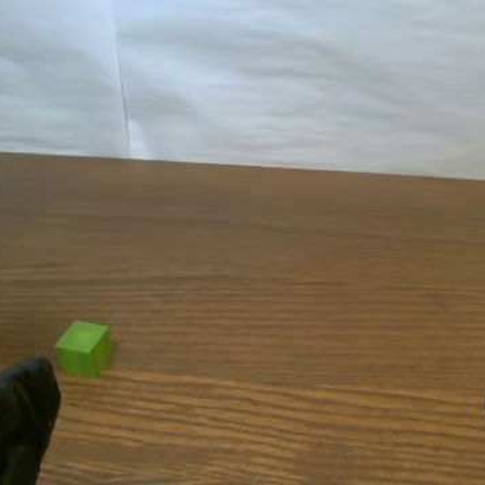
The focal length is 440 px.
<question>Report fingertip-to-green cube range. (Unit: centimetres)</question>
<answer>approx. 24.2 cm</answer>
